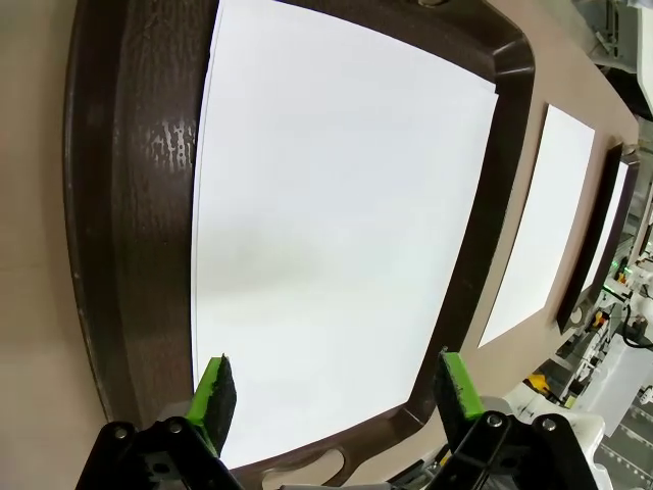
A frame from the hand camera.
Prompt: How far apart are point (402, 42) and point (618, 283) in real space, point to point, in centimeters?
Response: 245.4 cm

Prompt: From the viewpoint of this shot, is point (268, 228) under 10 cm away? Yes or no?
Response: No

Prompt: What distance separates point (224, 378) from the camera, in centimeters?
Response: 12.6 cm

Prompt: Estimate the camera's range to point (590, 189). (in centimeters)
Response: 48.7 cm

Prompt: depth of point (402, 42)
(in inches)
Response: 7.3 in

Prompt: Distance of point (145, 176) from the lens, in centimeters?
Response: 14.3 cm

